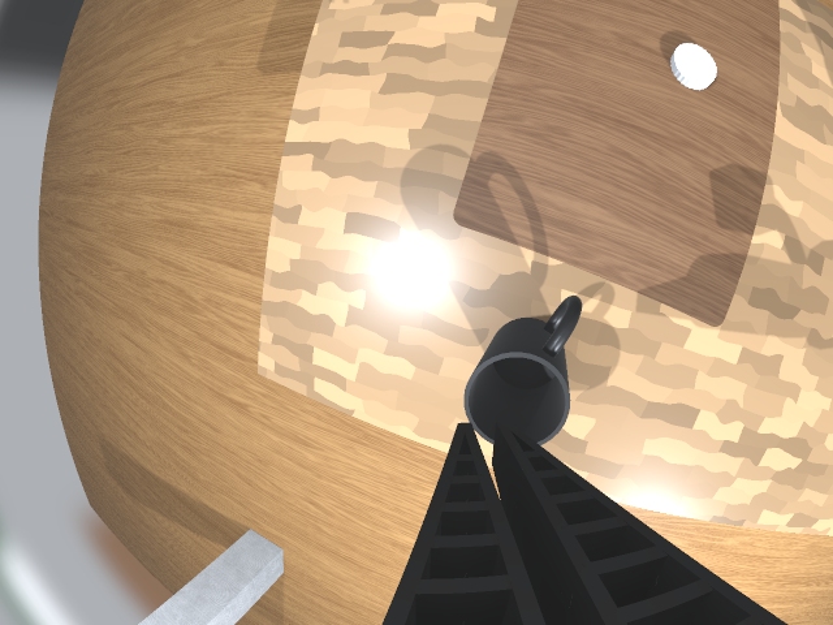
### Please report the distance between the lens and the mug at pixel (525, 379).
12.2 inches, roughly.

### With respect to the gripper, is the cap at pixel (693, 67) located on the left or on the right?
Easy: right.

### Which direction and how far sideways to align the fingertips with the mug at pixel (525, 379)?
Should be 2.8 inches to the right.

### Need the left-right offset of the point at (553, 208) wrt the fingertips.
Estimate: 3.5 inches to the right.

### Is the point at (694, 176) on the gripper's right or left side?
Looks like right.

### Which way should the end effector shift to line up with the point at (300, 182), left or right?
Left, judging by the image.

### distance from camera to the point at (553, 208)?
Roughly 11.0 inches from the viewpoint.

### How far is the point at (300, 182) in front of your fingers, counting only the direction they point?
10.6 inches along the approach axis.

